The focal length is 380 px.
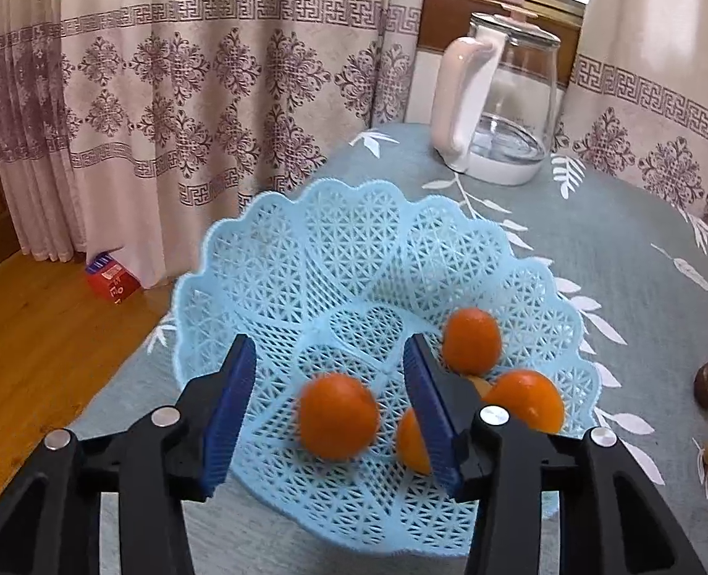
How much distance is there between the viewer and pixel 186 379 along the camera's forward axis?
0.12 m

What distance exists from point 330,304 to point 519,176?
1.021ft

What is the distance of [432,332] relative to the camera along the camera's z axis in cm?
24.2

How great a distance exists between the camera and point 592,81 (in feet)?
1.40

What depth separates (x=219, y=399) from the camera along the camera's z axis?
87mm

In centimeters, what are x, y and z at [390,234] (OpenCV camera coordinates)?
(2.5, -3.6, 25.5)

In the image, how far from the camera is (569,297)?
28.3cm

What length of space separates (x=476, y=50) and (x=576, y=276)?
0.777 ft

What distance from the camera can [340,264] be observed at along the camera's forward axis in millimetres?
246

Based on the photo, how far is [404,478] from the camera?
16.4 cm

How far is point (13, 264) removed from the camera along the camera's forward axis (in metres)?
1.13

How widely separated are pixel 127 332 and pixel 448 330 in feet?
3.68

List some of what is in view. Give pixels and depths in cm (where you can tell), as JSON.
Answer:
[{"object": "wooden floor", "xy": [4, 351]}, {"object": "small red box", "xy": [113, 278], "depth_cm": 108.7}]

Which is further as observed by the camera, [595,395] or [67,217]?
[67,217]

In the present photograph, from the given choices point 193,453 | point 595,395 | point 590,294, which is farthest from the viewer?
point 590,294

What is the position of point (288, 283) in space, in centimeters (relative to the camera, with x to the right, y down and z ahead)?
(-3.9, -0.2, 22.3)

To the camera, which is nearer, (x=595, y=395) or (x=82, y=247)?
(x=595, y=395)

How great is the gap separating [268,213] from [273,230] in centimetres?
1.1
